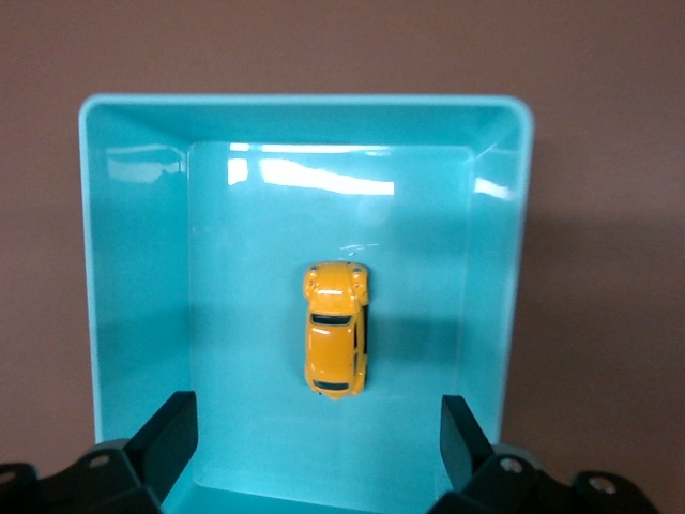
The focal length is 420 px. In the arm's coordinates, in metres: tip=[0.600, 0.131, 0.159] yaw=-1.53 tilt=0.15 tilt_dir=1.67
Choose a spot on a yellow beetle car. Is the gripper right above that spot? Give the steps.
Yellow beetle car: pixel (336, 286)
Spot straight below the gripper: (360, 329)
Gap right in the picture ≈ -0.017 m
Gap up in the picture ≈ 0.032 m
Picture right, in the arm's axes = (cos(yaw), sin(yaw)) = (cos(-1.53), sin(-1.53)) = (0.041, -0.999)
Picture up, in the arm's axes = (-sin(yaw), cos(yaw)) = (0.999, 0.041)
Move = gap right * picture right + gap up * picture up = -0.017 * (0.041, -0.999) + 0.032 * (0.999, 0.041) = (0.031, 0.018) m
Target = tip + move = (0.600, 0.131) + (0.031, 0.018) = (0.631, 0.149) m
Distance to move = sqrt(0.031^2 + 0.018^2) = 0.036 m
Lined up (within 0.02 m)? 0.036 >= 0.02, so no
